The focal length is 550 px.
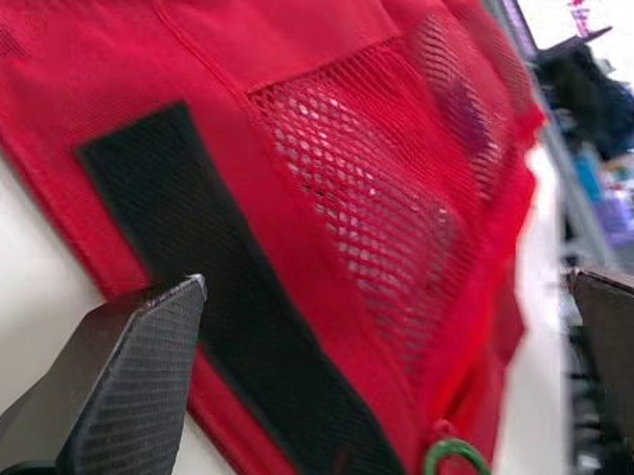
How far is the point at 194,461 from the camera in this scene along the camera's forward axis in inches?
3.78

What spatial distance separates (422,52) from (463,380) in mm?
134

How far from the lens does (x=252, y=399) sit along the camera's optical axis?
10.7 centimetres

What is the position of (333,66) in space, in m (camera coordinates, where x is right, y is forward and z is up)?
(0.005, 0.168, 0.053)

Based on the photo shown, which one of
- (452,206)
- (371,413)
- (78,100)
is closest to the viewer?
(78,100)

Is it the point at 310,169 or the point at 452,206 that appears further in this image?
the point at 452,206

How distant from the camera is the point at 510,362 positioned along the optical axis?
24.3 cm

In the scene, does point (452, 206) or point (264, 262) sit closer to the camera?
point (264, 262)

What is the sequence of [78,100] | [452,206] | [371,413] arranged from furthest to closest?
1. [452,206]
2. [371,413]
3. [78,100]

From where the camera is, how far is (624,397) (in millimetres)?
80

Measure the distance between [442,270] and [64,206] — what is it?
0.401 ft

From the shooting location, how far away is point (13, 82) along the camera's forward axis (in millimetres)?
91

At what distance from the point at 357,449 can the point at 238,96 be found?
0.085 meters

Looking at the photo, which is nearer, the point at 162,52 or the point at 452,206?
the point at 162,52

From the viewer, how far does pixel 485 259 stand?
210 mm

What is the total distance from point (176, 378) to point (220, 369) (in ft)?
0.071

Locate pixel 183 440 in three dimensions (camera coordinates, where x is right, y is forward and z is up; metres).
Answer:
(-0.023, 0.096, -0.036)

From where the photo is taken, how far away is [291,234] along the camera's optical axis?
125 mm

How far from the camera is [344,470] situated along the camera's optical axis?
120 millimetres

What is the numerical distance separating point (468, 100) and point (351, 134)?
0.110 metres

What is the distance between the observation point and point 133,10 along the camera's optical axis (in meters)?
0.113

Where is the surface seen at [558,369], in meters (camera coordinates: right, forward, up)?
(0.145, 0.321, -0.080)

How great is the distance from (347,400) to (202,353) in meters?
0.040
